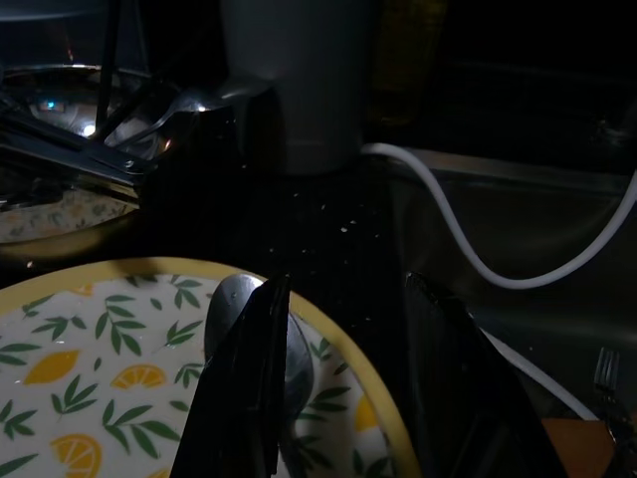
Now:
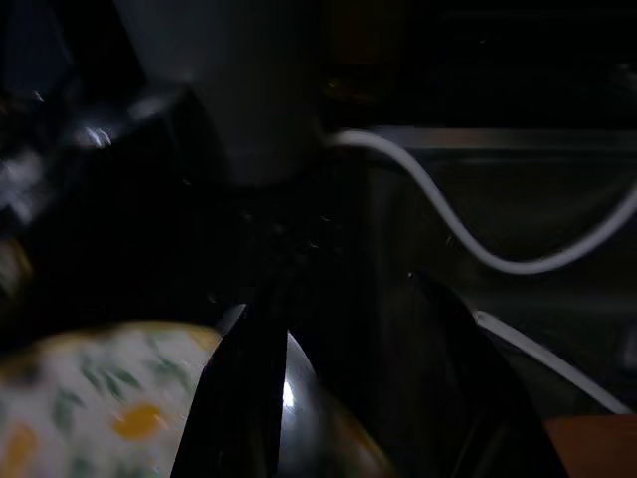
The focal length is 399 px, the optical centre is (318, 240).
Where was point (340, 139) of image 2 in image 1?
[375, 149]
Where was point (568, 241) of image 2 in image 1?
[553, 265]
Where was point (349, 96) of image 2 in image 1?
[379, 118]
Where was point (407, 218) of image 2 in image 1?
[420, 226]
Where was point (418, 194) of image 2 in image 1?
[431, 206]
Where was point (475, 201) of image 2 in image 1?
[477, 220]
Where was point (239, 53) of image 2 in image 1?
[317, 62]
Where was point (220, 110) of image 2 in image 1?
[291, 105]
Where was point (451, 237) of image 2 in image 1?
[454, 249]
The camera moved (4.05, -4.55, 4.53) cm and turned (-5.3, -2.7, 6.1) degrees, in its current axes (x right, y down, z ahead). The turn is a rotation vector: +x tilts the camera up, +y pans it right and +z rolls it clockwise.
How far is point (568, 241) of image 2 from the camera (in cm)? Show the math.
In image 1: (553, 265)
Lens distortion: small
Without the rotation = (553, 265) rotated by (5.3, 2.7, -6.1) degrees = (579, 201)
Disparity in y = 201 − 241 = -40 px
Pixels from centre = 201 − 240 = -39 px
Depth = (focal length × move down − pixels from centre × move ahead) ÷ disparity = (399 × (-4.55) − (-39) × 4.53) ÷ (-40) = (-1815.45 − (-176.67)) ÷ (-40) = -1638.78 ÷ (-40) = 41.0 cm
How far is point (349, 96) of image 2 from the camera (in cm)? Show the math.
In image 1: (379, 118)
Lens distortion: small
Without the rotation = (379, 118) rotated by (5.3, 2.7, -6.1) degrees = (385, 68)
Disparity in x = 385 − 349 = 36 px
Pixels from centre = 385 − 318 = 67 px
Depth = (focal length × move right − pixels from centre × move ahead) ÷ disparity = (399 × 4.05 − 67 × 4.53) ÷ 36 = (1615.95 − 303.51) ÷ 36 = 1312.44 ÷ 36 = 36.5 cm
